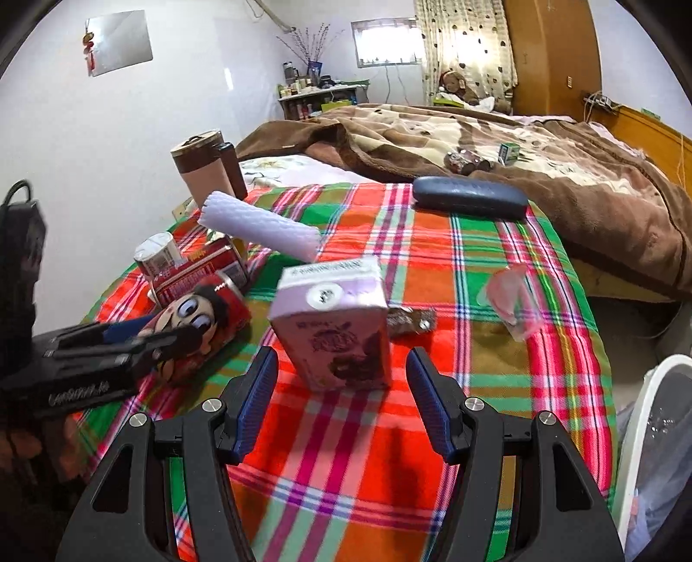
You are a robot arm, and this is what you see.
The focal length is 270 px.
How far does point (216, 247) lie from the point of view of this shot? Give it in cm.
21.0 centimeters.
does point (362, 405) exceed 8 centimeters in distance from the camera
Yes.
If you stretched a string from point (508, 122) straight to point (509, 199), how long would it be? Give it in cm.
150.9 centimeters.
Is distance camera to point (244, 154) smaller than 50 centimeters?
No.
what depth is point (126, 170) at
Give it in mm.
842 millimeters.
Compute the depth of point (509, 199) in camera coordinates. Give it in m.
0.251 meters.
